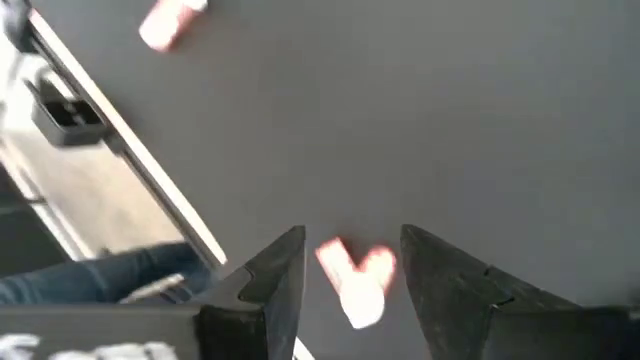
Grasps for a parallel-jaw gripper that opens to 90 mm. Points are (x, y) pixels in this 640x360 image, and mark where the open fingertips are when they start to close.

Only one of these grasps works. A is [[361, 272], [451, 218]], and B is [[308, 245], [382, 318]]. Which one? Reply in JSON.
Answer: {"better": "B", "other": "finger_hits_object"}

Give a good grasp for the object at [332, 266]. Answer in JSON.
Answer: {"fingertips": [[320, 284], [409, 264]]}

